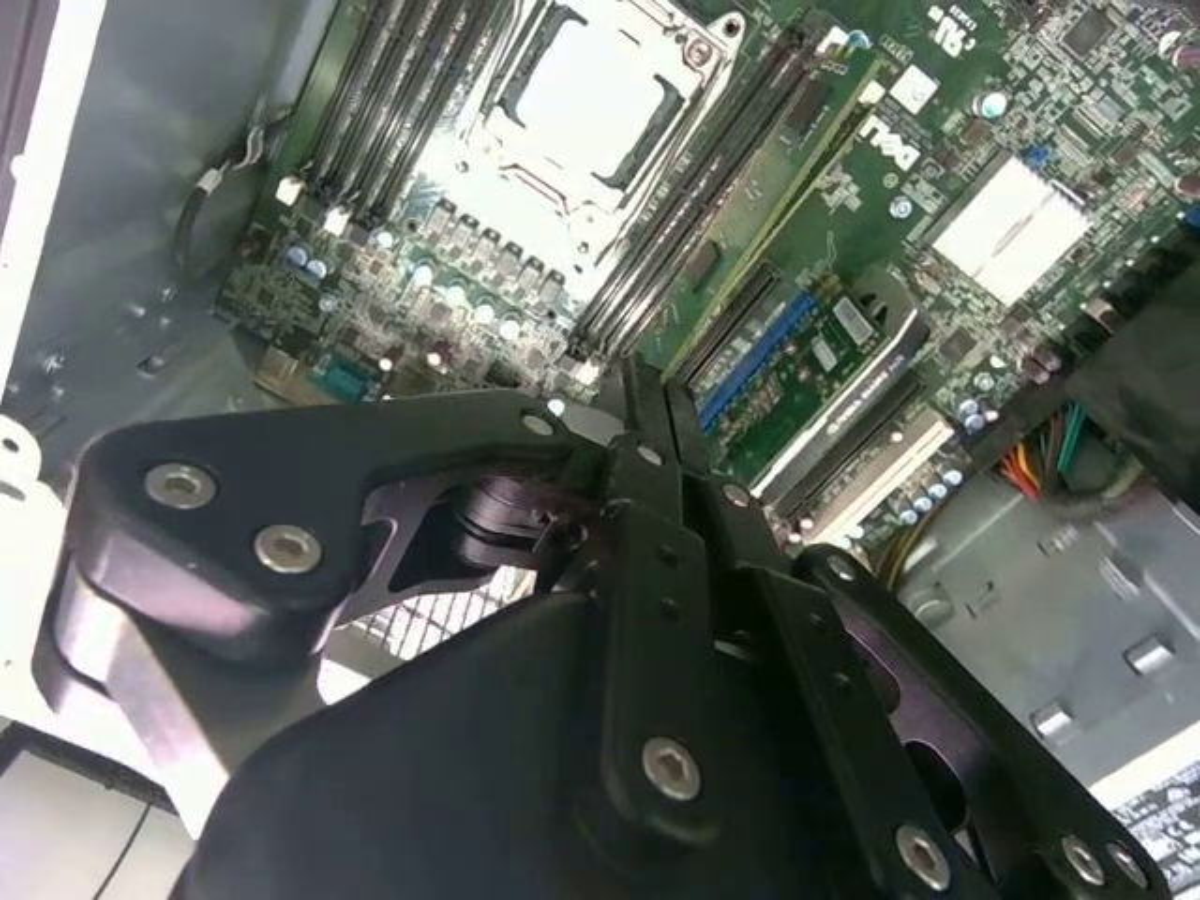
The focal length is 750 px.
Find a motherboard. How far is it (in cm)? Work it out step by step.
Location: (844, 210)
Opposite edges: (233, 272), (1122, 272)
Size in pixels = 1122 - 233 = 889 px
Real size ≈ 36.5 cm
Distance from the camera = focal length · real size / size in pixels = 750 · 36.5 / 889 = 30.8 cm
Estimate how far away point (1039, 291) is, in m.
0.30
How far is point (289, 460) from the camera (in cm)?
8.5
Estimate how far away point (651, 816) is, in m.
0.06
